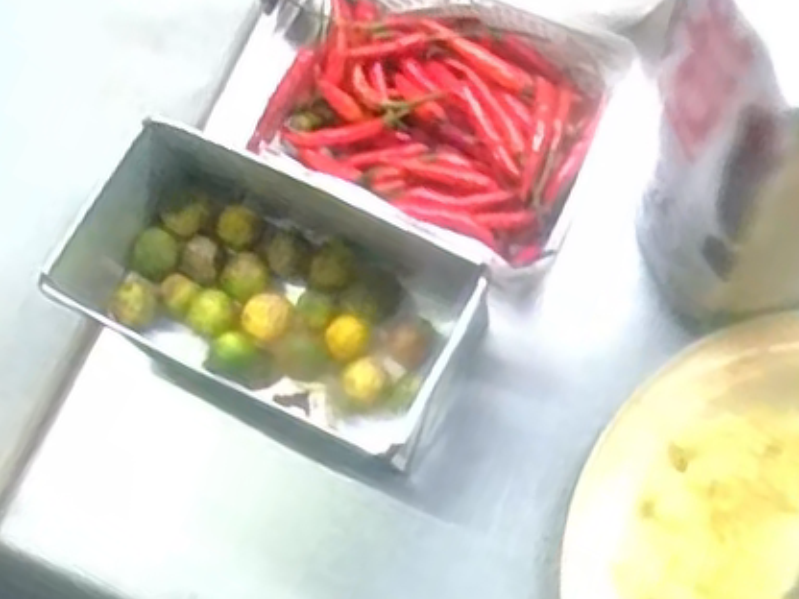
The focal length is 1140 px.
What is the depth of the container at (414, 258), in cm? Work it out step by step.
Opposite edges: (85, 207), (449, 378)
Actual size ≈ 17.0 cm
Apparent size = √((449 - 85)² + (378 - 207)²) = 402 px
Depth = focal length · actual size / apparent size = 1140 · 17.0 / 402 = 48.2 cm
